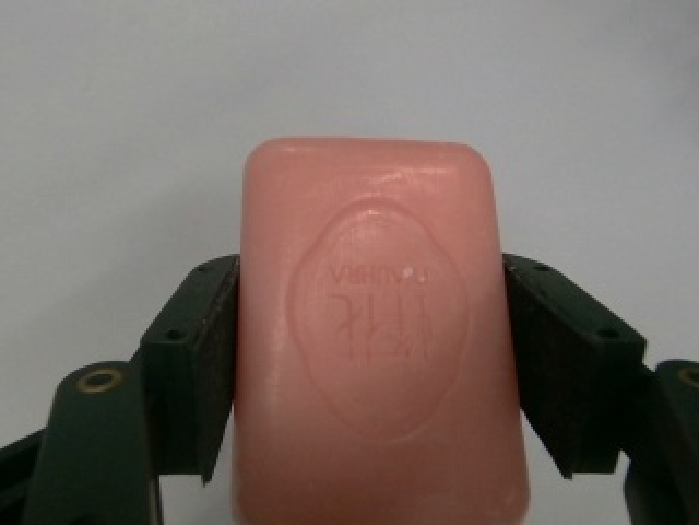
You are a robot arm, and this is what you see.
- How far is the surface at (x=501, y=75) from the pink soap bar located at (x=381, y=340) in cm?
- 16.3 cm
- Please give distance of the surface at (x=453, y=375) from the surface at (x=333, y=99). (Unit: cm)
- 13.9 cm
- Depth of the surface at (x=132, y=95) from the viewer in cm?
- 18.1 cm
- For this image, is the surface at (x=477, y=246) less than 4 cm away from the camera? True or false?
- False
- Which sits further from the lens, the surface at (x=333, y=99) or the pink soap bar located at (x=381, y=340)?
- The surface at (x=333, y=99)
- How much further away from here is the surface at (x=601, y=265) than the surface at (x=453, y=375) in cm?
- 9.3 cm
- Camera-to-surface at (x=5, y=311) range in cm?
- 14.6 cm
